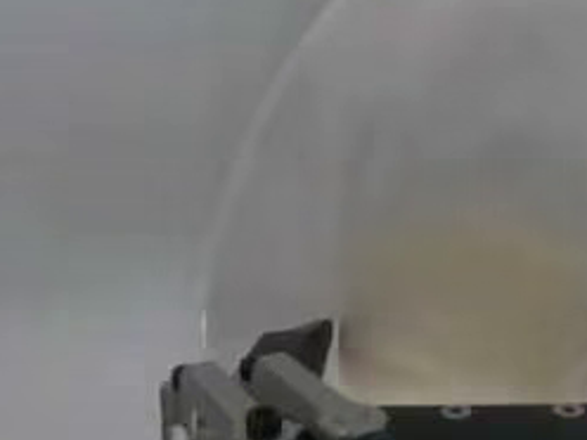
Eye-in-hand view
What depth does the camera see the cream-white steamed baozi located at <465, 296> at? It's 0.252 m away.
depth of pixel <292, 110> 0.213 m.
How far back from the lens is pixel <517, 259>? I'd say 0.233 m.
